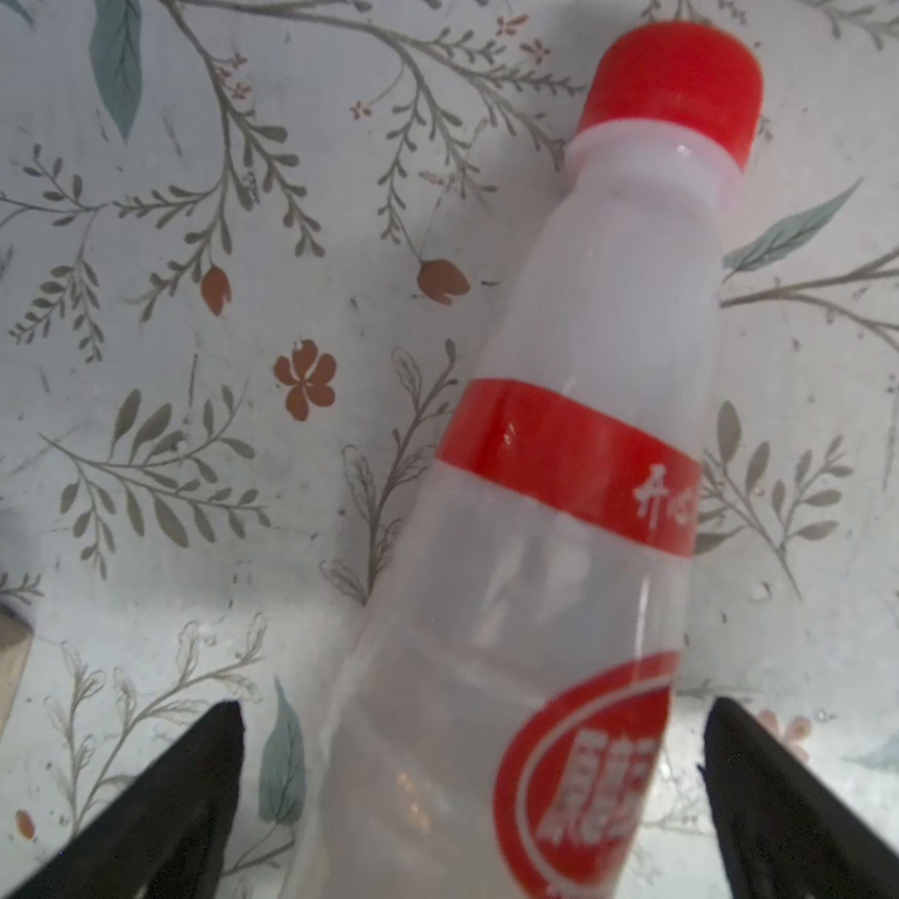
* **Image vertical correction to aim the fingers at the white red-labelled bottle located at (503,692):** Up
* **sideways alignment to the white red-labelled bottle:** Right: 0.5 centimeters
